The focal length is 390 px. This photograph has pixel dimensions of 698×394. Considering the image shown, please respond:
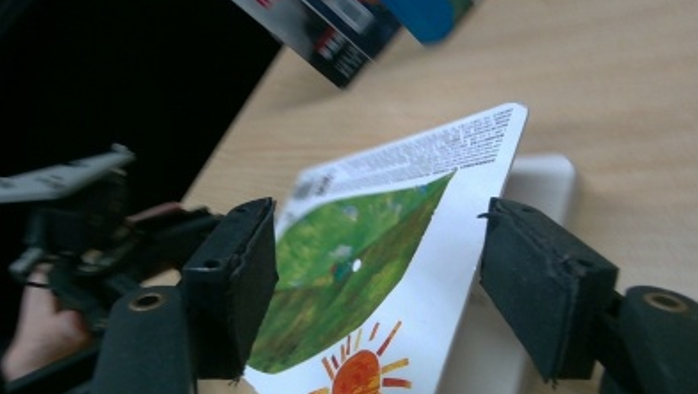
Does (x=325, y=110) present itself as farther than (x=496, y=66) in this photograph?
Yes

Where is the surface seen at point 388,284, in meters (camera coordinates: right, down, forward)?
(0.012, 0.028, 0.123)

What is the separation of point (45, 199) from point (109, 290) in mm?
61

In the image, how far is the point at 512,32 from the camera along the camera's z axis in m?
0.220

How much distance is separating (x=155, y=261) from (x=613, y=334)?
0.860 ft

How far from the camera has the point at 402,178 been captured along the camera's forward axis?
0.542ft

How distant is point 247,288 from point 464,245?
0.185 feet

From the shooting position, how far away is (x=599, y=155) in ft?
0.478

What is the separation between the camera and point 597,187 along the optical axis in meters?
0.140

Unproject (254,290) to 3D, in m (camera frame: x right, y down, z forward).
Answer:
(-0.019, 0.019, 0.078)

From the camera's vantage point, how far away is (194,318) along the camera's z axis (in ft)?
0.221

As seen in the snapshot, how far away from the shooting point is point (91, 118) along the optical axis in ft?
2.723

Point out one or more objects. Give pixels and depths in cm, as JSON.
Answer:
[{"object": "white page block", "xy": [542, 190], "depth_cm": 15.4}, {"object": "cover", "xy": [372, 254], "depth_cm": 14.8}]

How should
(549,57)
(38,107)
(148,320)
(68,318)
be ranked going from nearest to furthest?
(148,320)
(549,57)
(68,318)
(38,107)

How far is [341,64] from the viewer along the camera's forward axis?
13.11 inches

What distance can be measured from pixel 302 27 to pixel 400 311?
0.935ft

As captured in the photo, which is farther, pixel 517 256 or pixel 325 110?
pixel 325 110

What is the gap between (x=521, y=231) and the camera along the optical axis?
0.258ft
